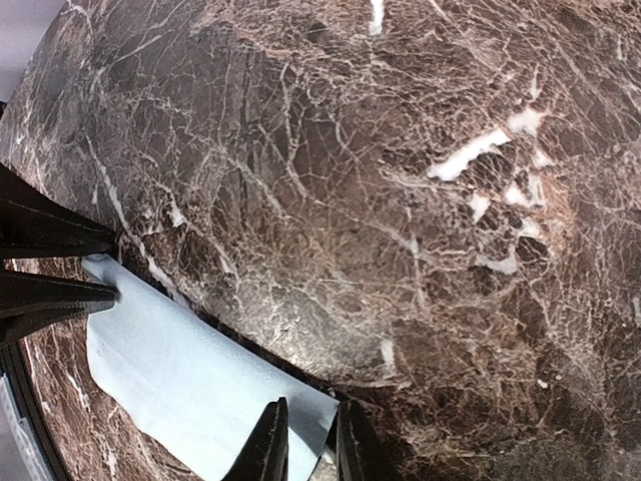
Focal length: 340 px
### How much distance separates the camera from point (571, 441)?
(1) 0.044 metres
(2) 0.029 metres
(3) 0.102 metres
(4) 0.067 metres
4

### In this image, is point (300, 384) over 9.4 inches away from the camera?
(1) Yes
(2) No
2

